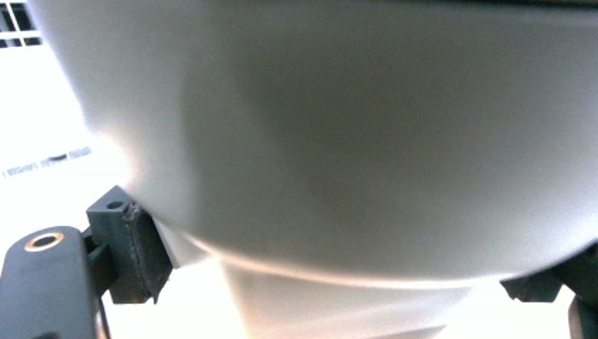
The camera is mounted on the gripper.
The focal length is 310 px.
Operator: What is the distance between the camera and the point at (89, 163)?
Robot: approximately 453 mm
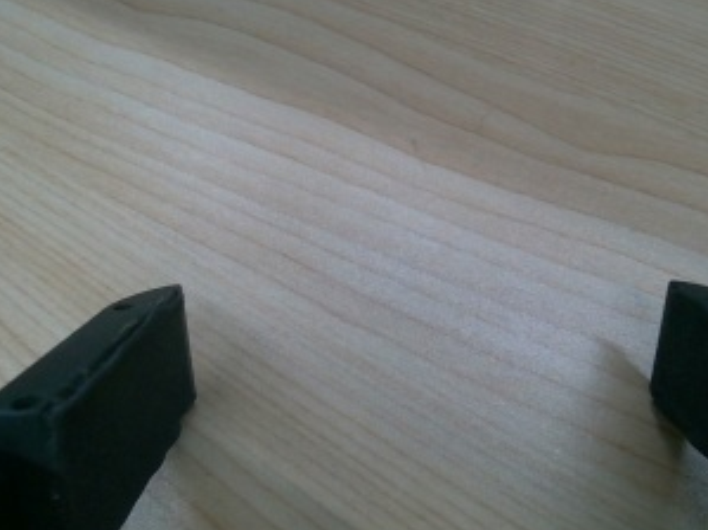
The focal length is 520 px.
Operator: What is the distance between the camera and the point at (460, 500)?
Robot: approximately 91 mm
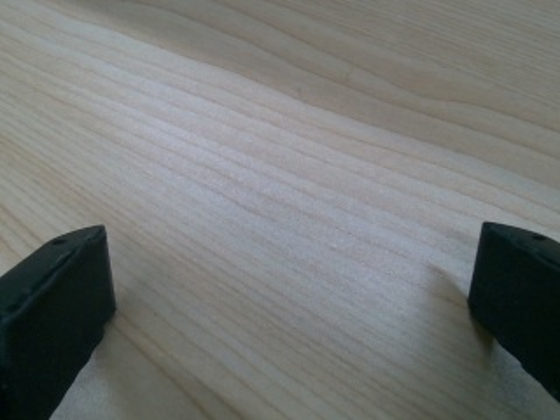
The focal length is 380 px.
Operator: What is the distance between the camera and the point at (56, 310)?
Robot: approximately 62 mm
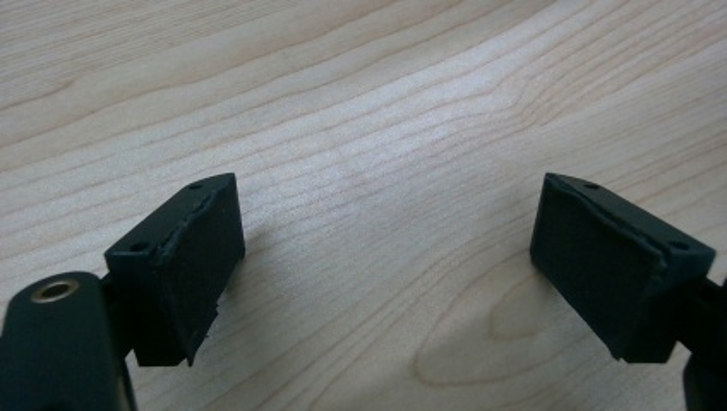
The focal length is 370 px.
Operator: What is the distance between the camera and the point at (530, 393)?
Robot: approximately 90 mm
